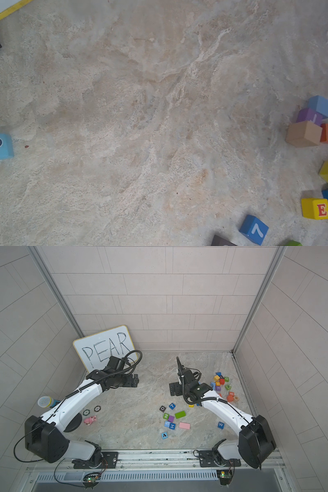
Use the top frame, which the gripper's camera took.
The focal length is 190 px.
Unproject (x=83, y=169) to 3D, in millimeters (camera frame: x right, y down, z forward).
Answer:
(-112, 59, 245)

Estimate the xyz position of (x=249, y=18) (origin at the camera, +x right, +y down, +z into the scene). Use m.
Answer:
(0.142, -0.167, 0.405)

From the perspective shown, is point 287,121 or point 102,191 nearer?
point 102,191

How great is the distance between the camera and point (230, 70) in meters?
0.37

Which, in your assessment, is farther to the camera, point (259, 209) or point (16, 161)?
point (259, 209)

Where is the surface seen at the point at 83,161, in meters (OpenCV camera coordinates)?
(-0.112, 0.050, 0.247)

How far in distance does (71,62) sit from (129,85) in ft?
0.29

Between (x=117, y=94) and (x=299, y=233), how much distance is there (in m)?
0.36

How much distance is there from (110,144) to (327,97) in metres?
0.40

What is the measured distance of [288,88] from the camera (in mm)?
405

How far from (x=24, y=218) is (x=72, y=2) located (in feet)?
0.98

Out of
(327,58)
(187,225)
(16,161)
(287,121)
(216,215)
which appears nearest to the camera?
(16,161)

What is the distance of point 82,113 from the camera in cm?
26.0

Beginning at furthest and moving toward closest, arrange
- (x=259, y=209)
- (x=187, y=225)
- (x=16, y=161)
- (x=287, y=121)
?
(x=287, y=121) > (x=259, y=209) > (x=187, y=225) > (x=16, y=161)

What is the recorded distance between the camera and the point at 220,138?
33.4cm

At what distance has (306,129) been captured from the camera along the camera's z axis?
14.21 inches

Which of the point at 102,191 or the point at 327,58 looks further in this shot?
the point at 327,58

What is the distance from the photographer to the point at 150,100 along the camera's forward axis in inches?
11.91

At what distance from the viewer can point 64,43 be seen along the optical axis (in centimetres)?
27.0

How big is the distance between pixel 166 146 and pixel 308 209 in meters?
0.25

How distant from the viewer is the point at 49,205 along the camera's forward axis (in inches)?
8.62

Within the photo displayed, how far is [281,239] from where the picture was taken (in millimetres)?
337

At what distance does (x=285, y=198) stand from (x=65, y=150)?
356mm
